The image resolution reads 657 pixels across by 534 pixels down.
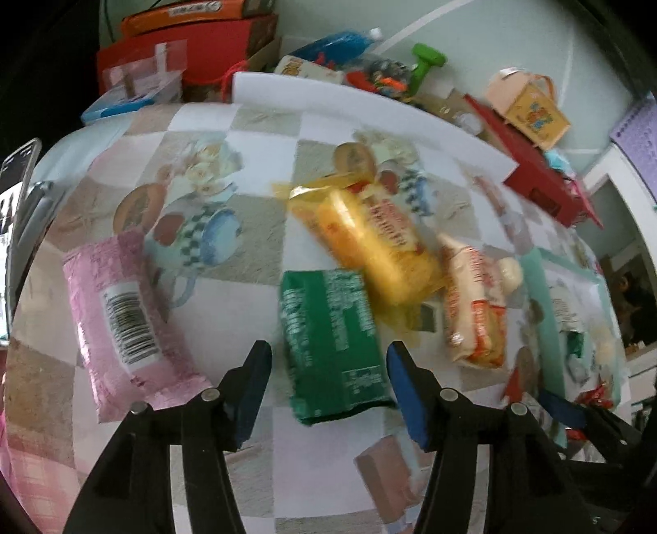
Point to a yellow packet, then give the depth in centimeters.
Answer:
(369, 242), 11.8 centimeters

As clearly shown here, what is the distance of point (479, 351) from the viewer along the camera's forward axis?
0.12 meters

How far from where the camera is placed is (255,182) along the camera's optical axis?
0.17m

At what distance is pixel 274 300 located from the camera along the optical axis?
0.14m

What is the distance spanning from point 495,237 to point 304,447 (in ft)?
0.83

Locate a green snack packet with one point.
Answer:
(332,341)

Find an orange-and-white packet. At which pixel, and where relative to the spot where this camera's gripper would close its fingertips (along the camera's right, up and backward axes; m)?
(472, 304), offset (0.087, 0.022, -0.004)

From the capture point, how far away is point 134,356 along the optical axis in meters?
0.08

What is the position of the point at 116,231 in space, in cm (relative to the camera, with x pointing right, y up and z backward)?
(-14.2, 3.4, -12.3)

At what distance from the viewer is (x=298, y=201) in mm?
127

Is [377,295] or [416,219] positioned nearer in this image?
[377,295]

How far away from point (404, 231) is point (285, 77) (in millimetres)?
223

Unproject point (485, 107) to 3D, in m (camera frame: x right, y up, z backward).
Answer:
(0.366, 0.405, -0.390)

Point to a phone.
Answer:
(16, 180)

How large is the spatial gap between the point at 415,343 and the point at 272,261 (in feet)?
0.33

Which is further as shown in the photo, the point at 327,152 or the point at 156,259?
the point at 327,152

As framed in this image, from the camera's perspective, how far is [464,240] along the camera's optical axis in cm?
20.2

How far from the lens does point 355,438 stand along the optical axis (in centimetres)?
11.6

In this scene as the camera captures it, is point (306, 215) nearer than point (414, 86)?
Yes

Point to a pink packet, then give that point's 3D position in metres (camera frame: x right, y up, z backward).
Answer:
(119, 321), at (-0.089, -0.016, -0.080)

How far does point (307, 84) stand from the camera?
207mm

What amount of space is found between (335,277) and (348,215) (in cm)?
3.1
